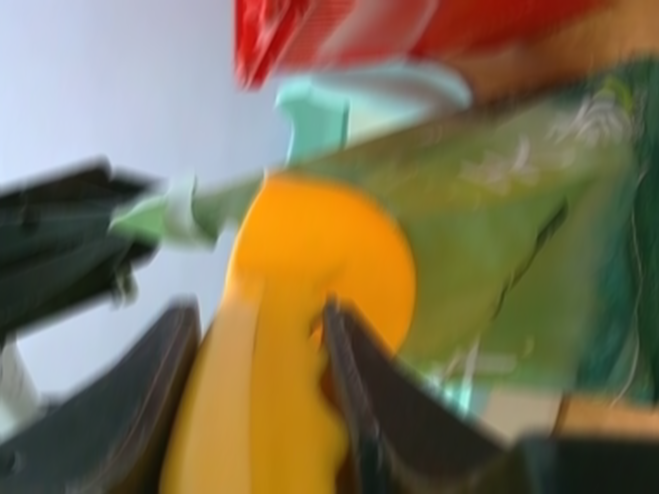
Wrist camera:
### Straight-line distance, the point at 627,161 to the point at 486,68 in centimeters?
about 52.3 cm

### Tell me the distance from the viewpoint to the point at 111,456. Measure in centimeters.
about 7.5 cm

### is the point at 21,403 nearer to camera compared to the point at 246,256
no

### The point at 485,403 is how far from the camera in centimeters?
about 54.0 cm

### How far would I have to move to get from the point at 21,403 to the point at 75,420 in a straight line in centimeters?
about 52.8 cm

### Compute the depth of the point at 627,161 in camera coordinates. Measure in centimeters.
about 22.4 cm

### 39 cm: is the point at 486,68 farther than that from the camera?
yes

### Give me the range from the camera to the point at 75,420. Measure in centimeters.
about 8.3 cm

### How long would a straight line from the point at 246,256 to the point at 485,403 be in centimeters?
about 40.5 cm

